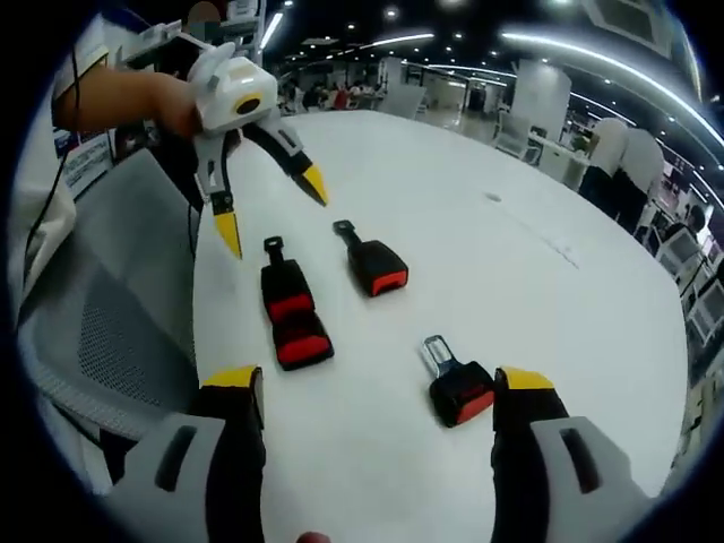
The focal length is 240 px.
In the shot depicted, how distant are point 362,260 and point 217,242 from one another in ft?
0.82

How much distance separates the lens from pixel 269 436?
156mm

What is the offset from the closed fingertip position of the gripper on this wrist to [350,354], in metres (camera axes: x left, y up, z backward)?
(0.022, -0.019, -0.099)

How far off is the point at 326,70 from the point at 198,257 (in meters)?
5.15

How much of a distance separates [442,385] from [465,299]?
136mm

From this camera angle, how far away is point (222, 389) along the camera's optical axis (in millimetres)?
78

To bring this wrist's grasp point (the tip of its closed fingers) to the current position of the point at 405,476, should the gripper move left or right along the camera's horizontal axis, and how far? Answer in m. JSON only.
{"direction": "right", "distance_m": 0.026}

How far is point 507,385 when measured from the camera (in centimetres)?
8.1

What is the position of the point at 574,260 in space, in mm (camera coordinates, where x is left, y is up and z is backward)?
(-442, 24, -375)

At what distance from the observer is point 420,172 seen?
1.936ft

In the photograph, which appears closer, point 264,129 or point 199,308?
point 264,129

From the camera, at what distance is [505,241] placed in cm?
39.6

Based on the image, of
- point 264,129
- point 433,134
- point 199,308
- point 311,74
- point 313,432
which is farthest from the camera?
point 311,74

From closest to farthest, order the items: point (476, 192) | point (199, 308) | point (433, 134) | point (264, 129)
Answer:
1. point (264, 129)
2. point (199, 308)
3. point (476, 192)
4. point (433, 134)

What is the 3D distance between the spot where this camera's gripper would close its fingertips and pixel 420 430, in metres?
0.10

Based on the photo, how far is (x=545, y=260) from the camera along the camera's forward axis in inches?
14.43

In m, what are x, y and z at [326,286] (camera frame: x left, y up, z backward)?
(0.051, -0.018, -0.288)

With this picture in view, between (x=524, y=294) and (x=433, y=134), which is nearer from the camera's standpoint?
(x=524, y=294)

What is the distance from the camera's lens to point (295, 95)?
3.61m

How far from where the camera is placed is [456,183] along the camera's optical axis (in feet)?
1.83

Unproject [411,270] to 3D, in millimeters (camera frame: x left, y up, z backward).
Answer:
(-58, 1, -319)

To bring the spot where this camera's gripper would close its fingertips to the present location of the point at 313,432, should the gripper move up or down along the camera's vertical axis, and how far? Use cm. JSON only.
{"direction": "down", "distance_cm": 7.3}

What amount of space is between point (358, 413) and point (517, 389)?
0.15 meters

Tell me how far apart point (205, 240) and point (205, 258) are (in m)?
0.05

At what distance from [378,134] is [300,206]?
67.5 cm

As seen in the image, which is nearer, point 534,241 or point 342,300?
point 342,300

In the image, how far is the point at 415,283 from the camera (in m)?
0.30
